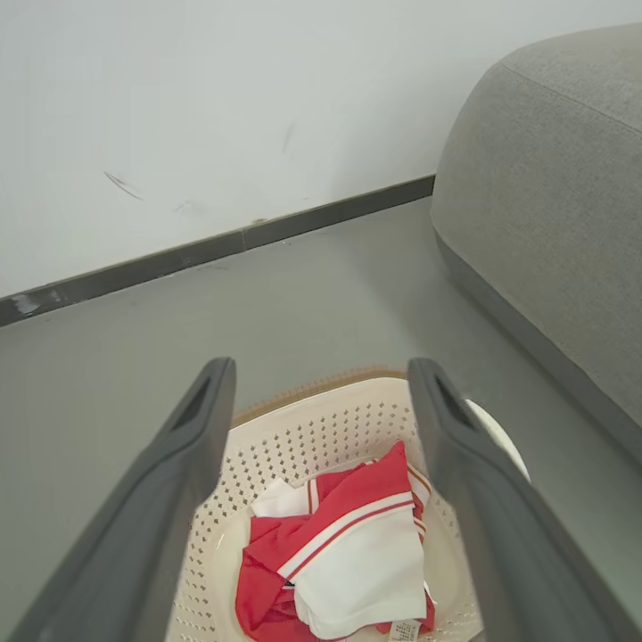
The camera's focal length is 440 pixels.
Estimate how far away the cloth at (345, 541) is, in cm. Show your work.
Physical size ≈ 18.0 cm
Opposite edges: (249, 544), (424, 540)
Size in pixels = √((424 − 249)² + (544 − 540)²) = 175 px
Depth = focal length × physical size ÷ size in pixels = 440 × 18.0 ÷ 175 = 45.3 cm
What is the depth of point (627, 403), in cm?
43.8
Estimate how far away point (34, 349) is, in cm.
66.1
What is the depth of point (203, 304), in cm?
71.4
